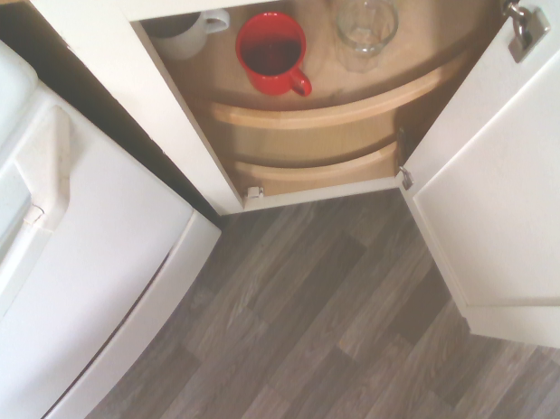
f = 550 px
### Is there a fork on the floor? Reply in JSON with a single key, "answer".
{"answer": "no"}

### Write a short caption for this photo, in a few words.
Open kitchen cabinet with curved shelves

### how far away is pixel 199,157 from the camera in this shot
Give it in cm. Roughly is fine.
71

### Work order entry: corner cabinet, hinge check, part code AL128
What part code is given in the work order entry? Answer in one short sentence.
The part code is AL128.

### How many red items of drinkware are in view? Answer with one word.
One

